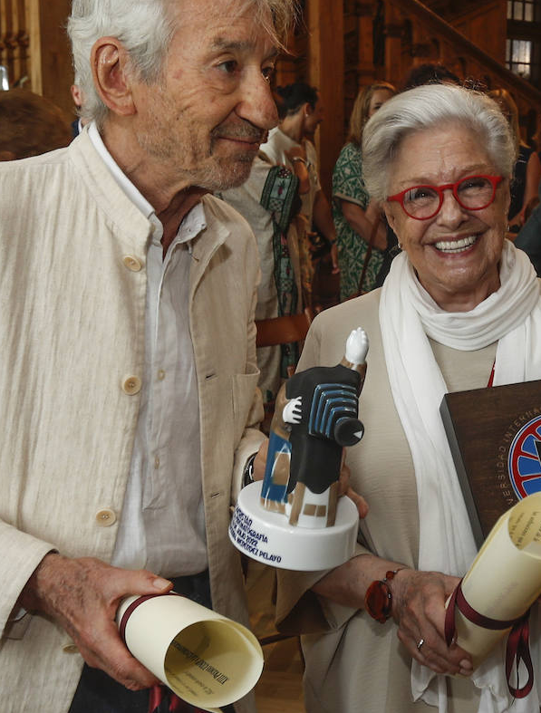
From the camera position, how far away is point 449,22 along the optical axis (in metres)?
9.88

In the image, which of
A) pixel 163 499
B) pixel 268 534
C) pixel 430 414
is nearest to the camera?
pixel 268 534

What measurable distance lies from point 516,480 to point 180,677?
623mm

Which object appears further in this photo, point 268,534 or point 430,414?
point 430,414

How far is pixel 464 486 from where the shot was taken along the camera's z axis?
58.4 inches

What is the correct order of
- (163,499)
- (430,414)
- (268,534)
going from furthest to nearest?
(430,414)
(163,499)
(268,534)

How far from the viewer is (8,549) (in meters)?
1.12

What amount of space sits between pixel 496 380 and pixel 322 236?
12.8ft

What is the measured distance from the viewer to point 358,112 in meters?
4.92

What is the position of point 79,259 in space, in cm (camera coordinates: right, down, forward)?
(-23, -12, 127)

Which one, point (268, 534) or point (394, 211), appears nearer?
point (268, 534)

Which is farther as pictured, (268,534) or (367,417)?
(367,417)

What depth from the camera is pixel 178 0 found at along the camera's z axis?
1248 mm

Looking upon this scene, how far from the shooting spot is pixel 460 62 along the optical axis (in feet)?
27.4

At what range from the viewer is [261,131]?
51.4 inches

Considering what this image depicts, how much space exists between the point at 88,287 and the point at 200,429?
0.24m

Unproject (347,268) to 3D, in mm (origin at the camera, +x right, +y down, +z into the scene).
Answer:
(363, -415, 4989)

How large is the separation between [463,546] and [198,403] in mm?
489

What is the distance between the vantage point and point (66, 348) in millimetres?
1257

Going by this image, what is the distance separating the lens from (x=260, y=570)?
426 centimetres

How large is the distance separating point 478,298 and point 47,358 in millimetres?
758

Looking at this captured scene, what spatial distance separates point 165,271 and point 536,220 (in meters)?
2.22

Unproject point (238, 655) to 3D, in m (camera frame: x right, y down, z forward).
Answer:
(-0.03, 0.30, 1.07)
